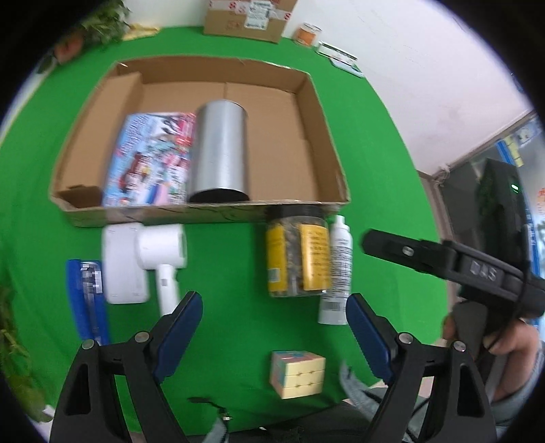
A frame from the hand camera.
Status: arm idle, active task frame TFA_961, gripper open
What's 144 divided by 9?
144 divided by 9 is 16.
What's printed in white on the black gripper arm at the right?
The word "robotis" is printed on it in white letters.
At what distance from the camera does the colourful book at (x=150, y=159) appear, in inches? Answer in JSON.
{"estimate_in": 8.5}
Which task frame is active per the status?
TFA_961
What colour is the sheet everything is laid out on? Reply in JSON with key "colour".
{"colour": "green"}
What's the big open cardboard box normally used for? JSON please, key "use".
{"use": "storing or shipping items"}
What's the distance from my viewpoint to the spot at (x=163, y=258), in inches? Answer in JSON.
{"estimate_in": 7.6}
Looking at this photo, what's the depth of the spot at (x=337, y=269), in inches? Answer in JSON.
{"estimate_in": 10.3}
Does the white flat box at (x=119, y=265) appear deeper in the image than the open cardboard box at (x=326, y=143)? Answer in JSON.
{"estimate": false}
